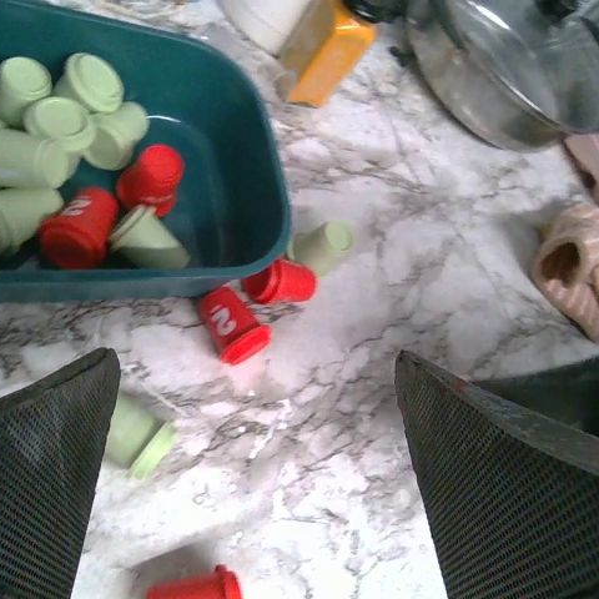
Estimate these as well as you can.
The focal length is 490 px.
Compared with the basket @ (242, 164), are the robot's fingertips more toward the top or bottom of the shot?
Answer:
bottom
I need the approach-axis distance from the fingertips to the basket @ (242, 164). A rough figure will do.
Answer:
around 20 centimetres
